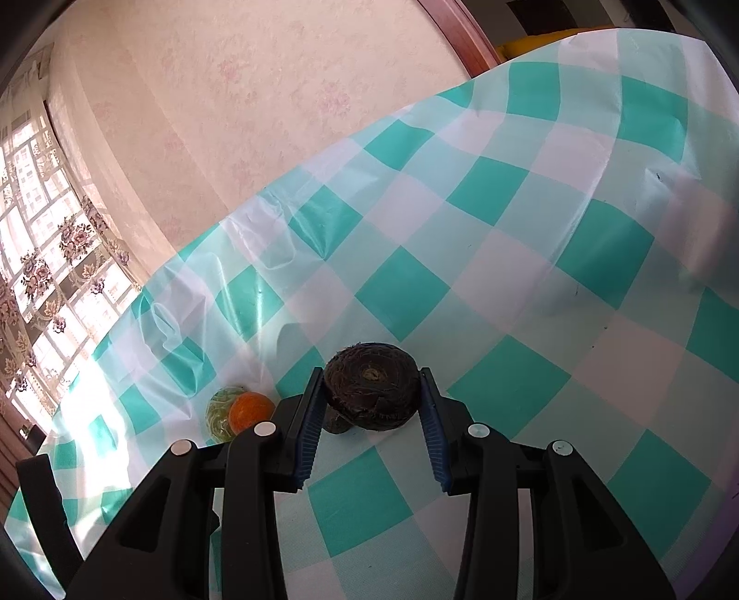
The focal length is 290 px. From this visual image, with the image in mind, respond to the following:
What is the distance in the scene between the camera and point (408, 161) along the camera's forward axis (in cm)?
24.8

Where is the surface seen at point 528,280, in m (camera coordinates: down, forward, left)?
(-0.017, 0.169, -0.104)

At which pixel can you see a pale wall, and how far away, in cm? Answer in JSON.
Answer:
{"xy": [276, 93], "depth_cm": 48.9}

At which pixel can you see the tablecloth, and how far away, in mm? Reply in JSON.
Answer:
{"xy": [508, 239], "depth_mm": 181}

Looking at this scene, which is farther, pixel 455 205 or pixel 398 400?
pixel 455 205

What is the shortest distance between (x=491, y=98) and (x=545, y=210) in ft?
0.469

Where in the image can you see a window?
(42, 258)

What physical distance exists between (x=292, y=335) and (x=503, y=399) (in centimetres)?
18.9

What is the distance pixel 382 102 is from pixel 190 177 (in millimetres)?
621

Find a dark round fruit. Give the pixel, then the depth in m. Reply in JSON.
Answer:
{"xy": [372, 387], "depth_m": 0.103}

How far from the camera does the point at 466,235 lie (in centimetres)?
20.6

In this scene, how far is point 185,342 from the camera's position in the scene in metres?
0.259

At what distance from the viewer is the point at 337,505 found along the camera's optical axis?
0.139m

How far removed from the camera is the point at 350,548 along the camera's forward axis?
11.3 centimetres

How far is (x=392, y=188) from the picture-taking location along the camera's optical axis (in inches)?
9.79

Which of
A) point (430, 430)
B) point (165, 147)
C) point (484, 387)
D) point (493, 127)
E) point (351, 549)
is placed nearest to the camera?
point (430, 430)

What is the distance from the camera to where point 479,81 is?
211mm

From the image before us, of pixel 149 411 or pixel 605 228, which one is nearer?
pixel 605 228

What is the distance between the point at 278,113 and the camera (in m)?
0.529

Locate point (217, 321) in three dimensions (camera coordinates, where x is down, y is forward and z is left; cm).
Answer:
(1.6, 26.2, 15.8)

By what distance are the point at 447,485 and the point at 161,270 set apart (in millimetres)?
324
